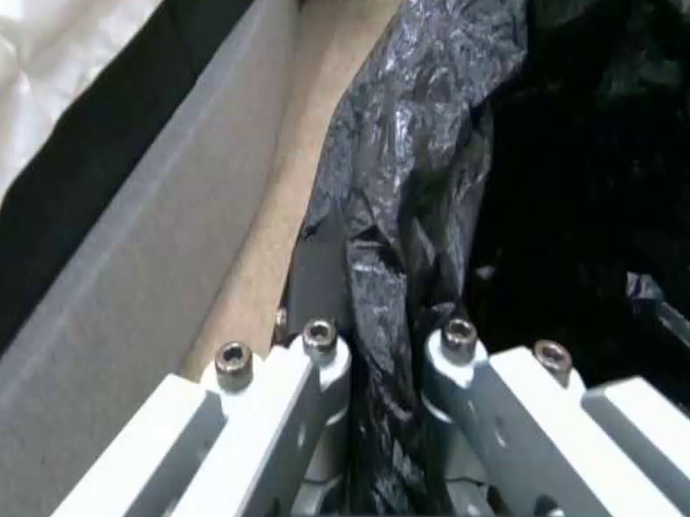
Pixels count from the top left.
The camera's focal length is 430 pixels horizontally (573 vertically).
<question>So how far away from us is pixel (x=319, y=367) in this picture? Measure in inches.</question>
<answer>3.8</answer>
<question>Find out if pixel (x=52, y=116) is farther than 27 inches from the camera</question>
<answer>No</answer>
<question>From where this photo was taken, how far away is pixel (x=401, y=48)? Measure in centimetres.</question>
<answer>12.8</answer>
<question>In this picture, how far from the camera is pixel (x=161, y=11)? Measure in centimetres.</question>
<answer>52.8</answer>
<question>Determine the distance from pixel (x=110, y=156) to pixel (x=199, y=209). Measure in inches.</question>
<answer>5.1</answer>
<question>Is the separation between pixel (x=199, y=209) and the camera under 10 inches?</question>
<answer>No</answer>
